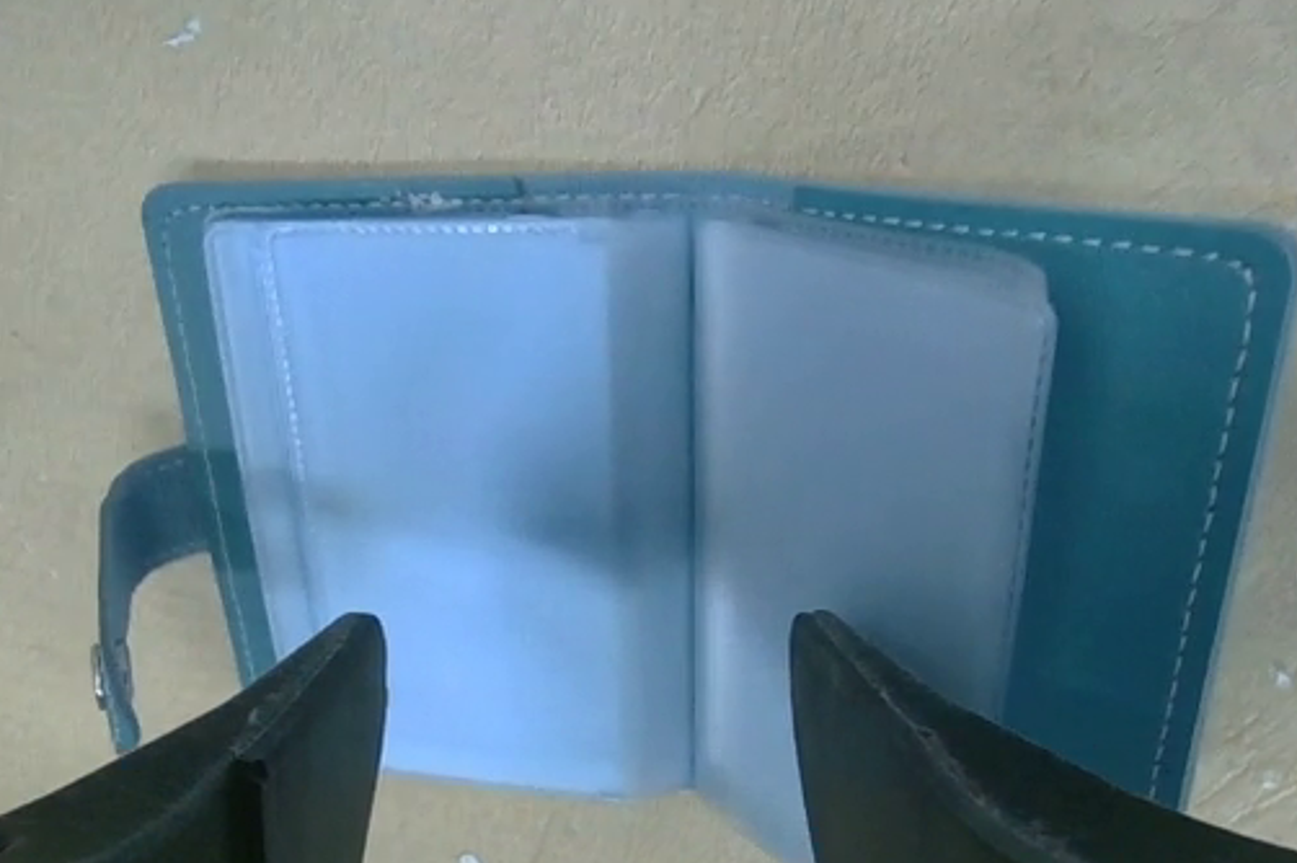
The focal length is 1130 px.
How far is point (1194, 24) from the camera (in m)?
0.14
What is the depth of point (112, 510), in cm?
18.0
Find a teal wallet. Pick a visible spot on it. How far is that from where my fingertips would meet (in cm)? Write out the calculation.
Where the fingertips would meet: pixel (585, 635), depth: about 15.0 cm
Teal wallet: pixel (611, 417), depth: about 16.6 cm
Forward = object depth - fingertip depth = 16.6 - 15.0 = 1.6 cm
Right of the fingertips: about 0.4 cm
Down from the fingertips: about -3.0 cm
Total distance = sqrt(forward^2 + right^2 + down^2) = sqrt(1.6^2 + 0.4^2 + (-3.0)^2) = 3.4 cm
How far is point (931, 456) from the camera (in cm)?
15.2
